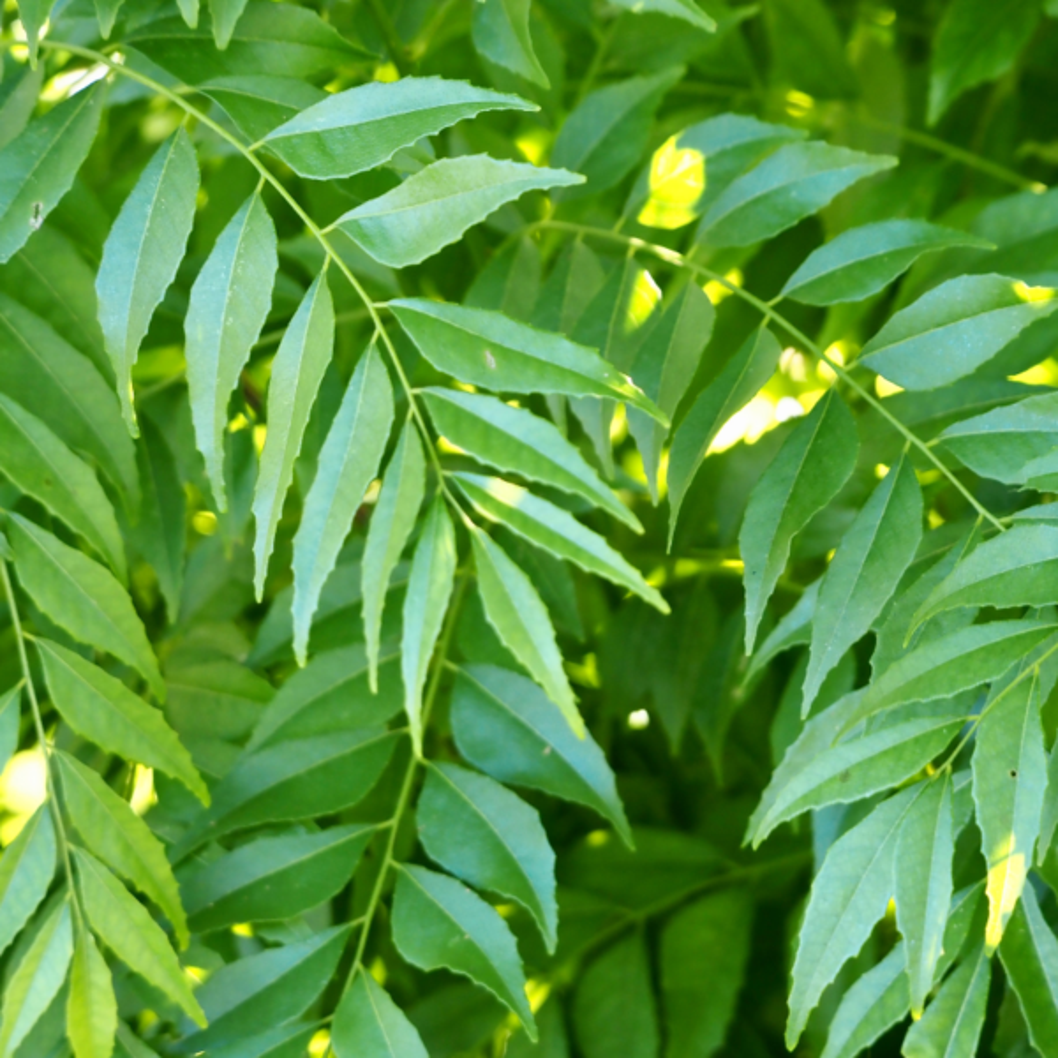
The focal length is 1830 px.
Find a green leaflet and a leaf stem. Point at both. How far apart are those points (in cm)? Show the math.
Green leaflet: at (290, 413), depth ~ 24.7 cm
Leaf stem: at (787, 327), depth ~ 28.0 cm
Gap across the image ~ 7.3 cm
Depth gap = 28.0 - 24.7 = 3.3 cm
Distance = sqrt(gap across the image**2 + depth gap**2) = sqrt(7.3**2 + 3.3**2) = 8.0 cm
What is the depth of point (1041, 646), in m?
0.249
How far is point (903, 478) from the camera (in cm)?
26.8
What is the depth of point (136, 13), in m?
0.282
